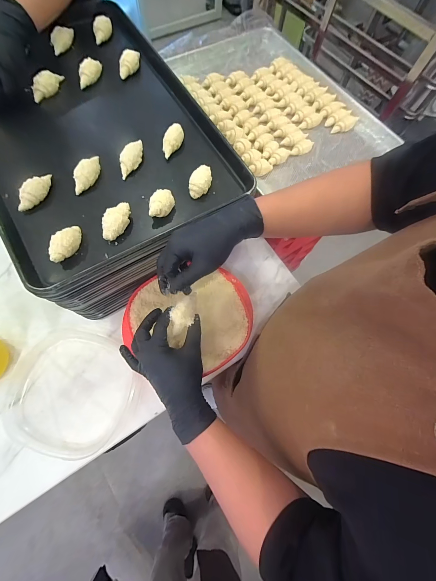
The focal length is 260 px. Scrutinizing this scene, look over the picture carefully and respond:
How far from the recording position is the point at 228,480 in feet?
1.008

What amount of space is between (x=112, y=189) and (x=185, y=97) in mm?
244

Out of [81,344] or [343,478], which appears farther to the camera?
[81,344]

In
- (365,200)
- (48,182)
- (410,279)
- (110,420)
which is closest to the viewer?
(410,279)

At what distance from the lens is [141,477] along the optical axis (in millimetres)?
1237

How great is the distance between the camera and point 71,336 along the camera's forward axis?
0.524 metres

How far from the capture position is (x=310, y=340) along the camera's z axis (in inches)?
10.54

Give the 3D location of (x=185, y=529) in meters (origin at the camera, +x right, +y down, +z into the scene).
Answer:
(-0.140, 1.023, 1.094)

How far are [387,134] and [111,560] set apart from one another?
1.913m

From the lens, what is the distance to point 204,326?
1.520 feet

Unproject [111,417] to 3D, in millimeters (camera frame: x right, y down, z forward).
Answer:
(-202, 241, 486)

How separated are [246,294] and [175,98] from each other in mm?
430

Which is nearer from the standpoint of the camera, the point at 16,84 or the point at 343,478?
the point at 343,478

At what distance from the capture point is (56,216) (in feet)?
1.373

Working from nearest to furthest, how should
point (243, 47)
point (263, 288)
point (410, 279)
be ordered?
point (410, 279)
point (263, 288)
point (243, 47)

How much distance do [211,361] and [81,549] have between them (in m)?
1.390

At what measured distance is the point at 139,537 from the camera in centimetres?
117.2

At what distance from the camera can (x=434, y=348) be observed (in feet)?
0.521

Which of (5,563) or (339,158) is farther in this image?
(5,563)

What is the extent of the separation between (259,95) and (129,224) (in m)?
0.572

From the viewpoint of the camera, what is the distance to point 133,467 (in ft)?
4.083

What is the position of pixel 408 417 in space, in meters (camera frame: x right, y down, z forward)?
(0.113, 0.075, 0.151)

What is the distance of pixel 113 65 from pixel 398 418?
0.764 m
